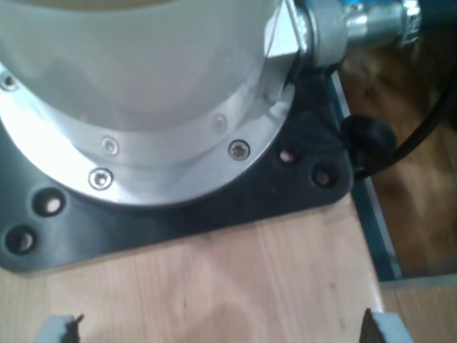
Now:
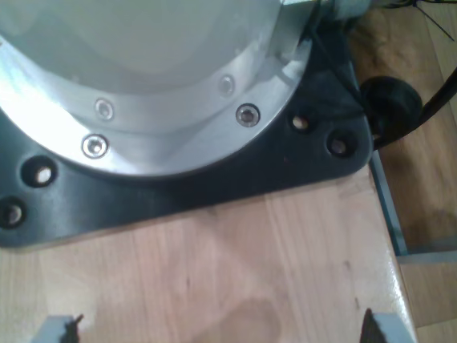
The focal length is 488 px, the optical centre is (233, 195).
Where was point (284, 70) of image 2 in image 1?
[271, 110]
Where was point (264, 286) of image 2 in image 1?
[255, 307]
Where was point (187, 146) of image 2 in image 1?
[183, 179]
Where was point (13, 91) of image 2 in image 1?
[27, 131]
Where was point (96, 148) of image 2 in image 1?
[102, 181]
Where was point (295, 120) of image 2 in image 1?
[282, 154]
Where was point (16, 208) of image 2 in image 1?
[27, 236]
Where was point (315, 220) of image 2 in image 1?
[302, 246]
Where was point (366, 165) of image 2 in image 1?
[347, 194]
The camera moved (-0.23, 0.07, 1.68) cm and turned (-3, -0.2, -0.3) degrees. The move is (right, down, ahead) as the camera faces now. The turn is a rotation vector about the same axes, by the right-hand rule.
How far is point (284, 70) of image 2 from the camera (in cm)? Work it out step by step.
In image 1: (271, 110)
Lens distortion: small
With the camera's turn undone = (271, 110) rotated by (3, 0.2, 0.3) degrees = (274, 84)
Shift in y = 84 - 70 = 14 px
Pixels from centre = 84 - 195 = -111 px
Depth = (focal length * move down - pixels from centre * move ahead) / shift = (488 * 0.07 - (-111) * 1.68) / 14 = (34.16 - (-186.48)) / 14 = 220.64 / 14 = 15.8 cm
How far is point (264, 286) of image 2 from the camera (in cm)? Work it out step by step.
In image 1: (255, 307)
Lens distortion: small
With the camera's turn undone = (255, 307) rotated by (3, 0.2, 0.3) degrees = (256, 281)
Shift in x = 256 - 264 = -8 px, too small to triangulate
Depth ≈ 18.4 cm
